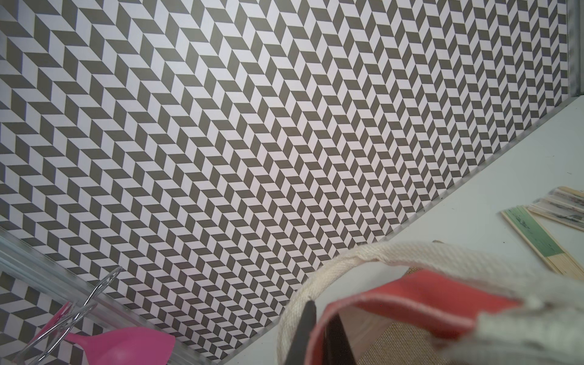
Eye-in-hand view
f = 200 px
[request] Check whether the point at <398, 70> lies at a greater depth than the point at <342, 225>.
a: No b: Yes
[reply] a: No
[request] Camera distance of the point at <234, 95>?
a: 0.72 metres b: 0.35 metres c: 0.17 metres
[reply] b: 0.35 metres
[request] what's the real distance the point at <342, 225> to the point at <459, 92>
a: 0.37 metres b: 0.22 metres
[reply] a: 0.37 metres
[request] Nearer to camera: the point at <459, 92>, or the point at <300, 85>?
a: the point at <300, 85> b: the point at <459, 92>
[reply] a: the point at <300, 85>
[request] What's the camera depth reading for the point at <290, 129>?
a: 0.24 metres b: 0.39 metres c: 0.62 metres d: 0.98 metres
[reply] b: 0.39 metres
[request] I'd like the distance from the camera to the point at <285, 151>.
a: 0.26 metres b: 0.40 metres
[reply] b: 0.40 metres
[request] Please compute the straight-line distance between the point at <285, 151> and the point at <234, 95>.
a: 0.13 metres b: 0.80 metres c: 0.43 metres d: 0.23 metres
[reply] a: 0.13 metres
